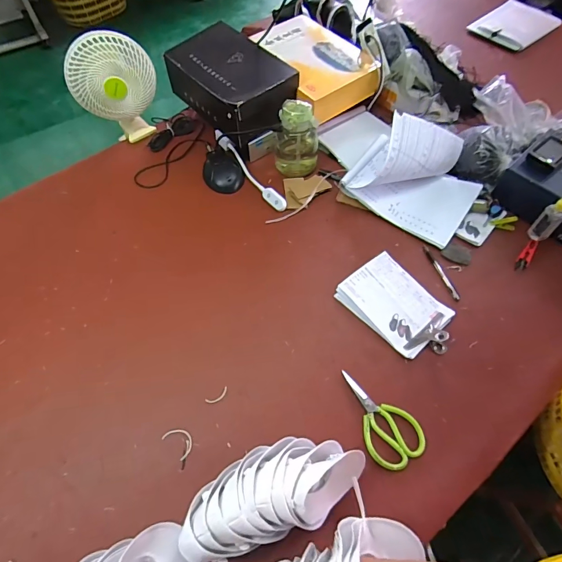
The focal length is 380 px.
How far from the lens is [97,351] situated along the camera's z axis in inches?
30.92

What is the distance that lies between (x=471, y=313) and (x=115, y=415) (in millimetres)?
745

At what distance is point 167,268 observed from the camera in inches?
35.32

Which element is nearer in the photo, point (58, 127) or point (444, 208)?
point (444, 208)

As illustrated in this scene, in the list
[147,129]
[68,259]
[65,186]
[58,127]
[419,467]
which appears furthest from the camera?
[58,127]

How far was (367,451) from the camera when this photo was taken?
67.0cm

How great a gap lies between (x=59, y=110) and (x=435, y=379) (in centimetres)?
253.6

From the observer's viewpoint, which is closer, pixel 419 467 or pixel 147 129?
pixel 419 467

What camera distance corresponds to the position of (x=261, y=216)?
3.130 ft

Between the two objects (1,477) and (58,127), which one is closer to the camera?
(1,477)

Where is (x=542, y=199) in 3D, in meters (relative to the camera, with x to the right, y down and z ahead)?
(0.611, -0.191, 0.883)

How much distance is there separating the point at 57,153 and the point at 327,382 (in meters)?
2.091

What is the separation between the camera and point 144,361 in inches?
30.84

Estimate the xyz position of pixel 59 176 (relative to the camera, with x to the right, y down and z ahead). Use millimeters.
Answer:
(-600, -284, 1023)

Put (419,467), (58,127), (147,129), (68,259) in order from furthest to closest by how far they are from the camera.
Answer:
(58,127) → (147,129) → (68,259) → (419,467)

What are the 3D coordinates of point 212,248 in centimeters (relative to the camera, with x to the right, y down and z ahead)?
(-16.7, -7.9, 92.7)

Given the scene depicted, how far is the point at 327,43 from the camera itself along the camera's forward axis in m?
1.103

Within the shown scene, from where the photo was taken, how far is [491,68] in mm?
1349

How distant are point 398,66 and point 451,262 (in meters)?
0.616

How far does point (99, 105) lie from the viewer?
98.3 centimetres

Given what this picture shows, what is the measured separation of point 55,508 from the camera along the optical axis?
2.128 ft

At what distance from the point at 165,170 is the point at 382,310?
0.697 metres

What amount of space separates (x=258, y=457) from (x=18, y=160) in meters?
2.212
